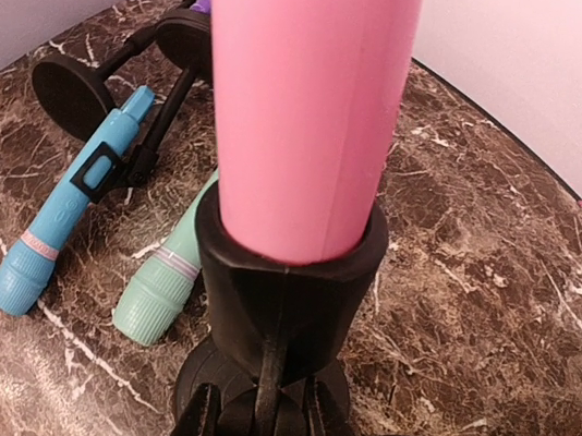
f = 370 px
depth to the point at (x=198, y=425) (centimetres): 6.9
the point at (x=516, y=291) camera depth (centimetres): 30.2
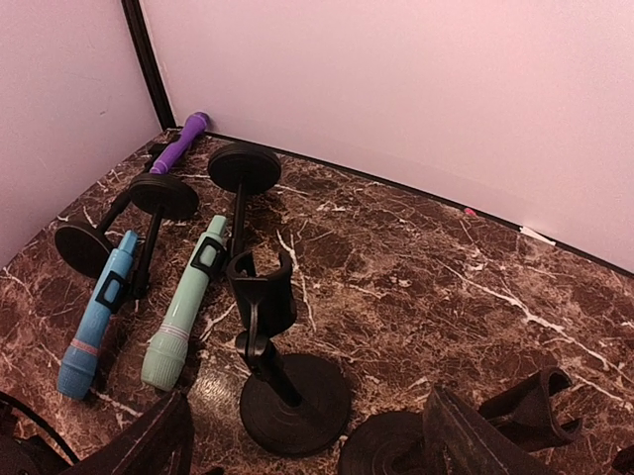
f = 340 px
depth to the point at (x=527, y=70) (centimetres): 32.6
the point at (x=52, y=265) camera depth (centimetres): 48.0
